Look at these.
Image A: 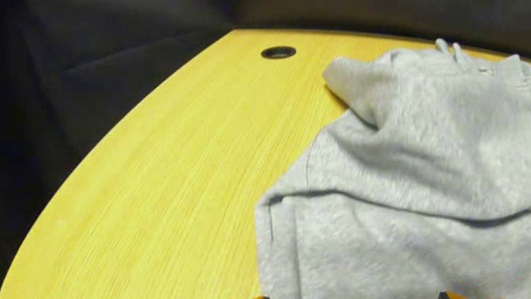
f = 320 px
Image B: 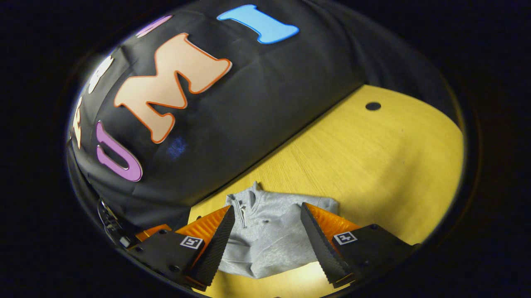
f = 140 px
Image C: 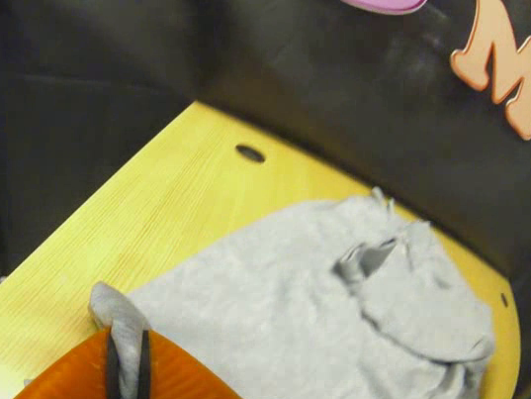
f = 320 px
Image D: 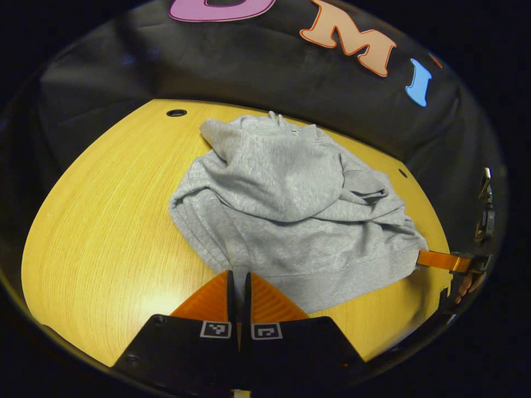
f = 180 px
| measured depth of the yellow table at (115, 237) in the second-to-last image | 26 centimetres |
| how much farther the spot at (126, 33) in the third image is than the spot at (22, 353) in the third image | 29 centimetres |
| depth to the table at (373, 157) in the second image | 22 centimetres |
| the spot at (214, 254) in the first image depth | 21 centimetres |
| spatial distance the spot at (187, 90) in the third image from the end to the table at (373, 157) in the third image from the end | 52 centimetres |
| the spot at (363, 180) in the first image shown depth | 22 centimetres |
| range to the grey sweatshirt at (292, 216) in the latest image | 21 centimetres |
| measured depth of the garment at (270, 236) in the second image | 22 centimetres |
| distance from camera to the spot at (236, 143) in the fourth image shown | 22 centimetres |
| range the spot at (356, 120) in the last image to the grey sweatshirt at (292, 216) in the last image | 51 centimetres |
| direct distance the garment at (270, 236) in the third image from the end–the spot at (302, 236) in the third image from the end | 7 centimetres |
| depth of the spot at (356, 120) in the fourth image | 49 centimetres |
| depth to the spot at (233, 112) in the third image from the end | 36 centimetres |
